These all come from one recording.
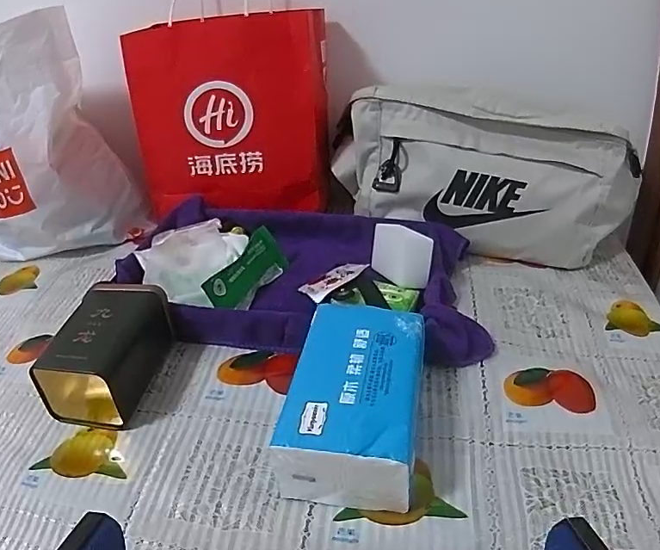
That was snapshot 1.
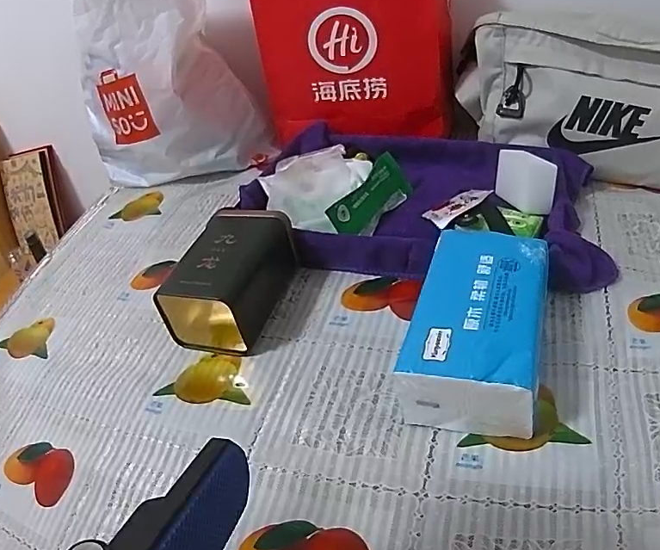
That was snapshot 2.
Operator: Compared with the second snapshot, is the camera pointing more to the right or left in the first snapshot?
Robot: right
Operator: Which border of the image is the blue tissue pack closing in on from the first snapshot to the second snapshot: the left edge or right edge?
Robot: right edge
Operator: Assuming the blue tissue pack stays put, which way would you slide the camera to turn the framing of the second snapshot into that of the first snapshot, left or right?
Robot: right
